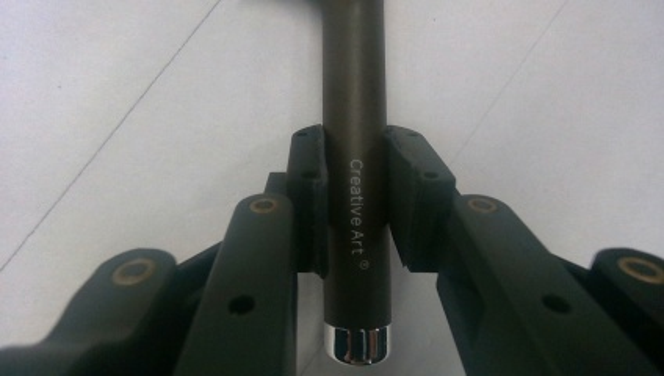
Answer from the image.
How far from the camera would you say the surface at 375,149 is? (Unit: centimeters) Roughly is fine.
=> Somewhere near 9 cm.
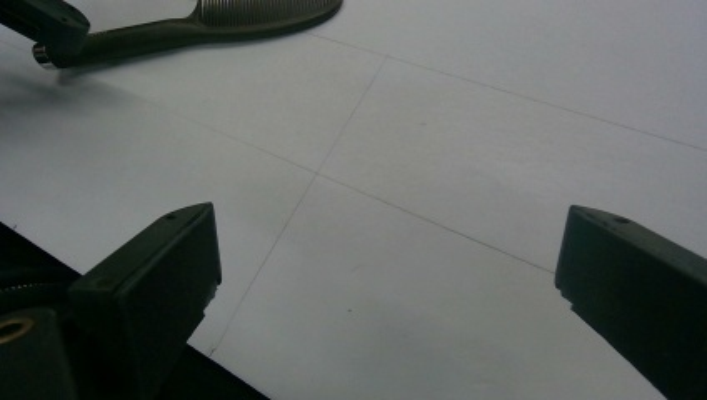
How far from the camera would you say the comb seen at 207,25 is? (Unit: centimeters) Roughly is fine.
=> Somewhere near 25 cm.
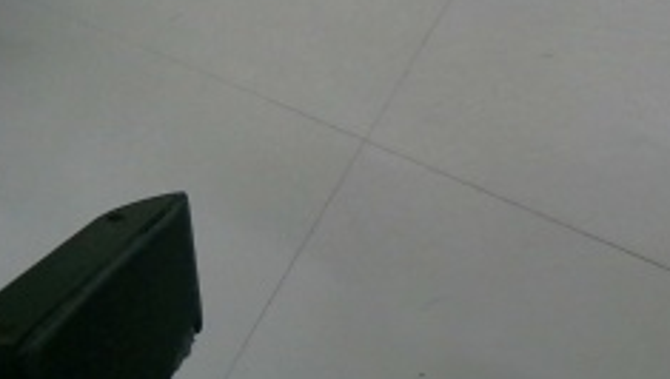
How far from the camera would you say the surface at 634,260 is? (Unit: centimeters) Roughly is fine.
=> Somewhere near 17 cm.
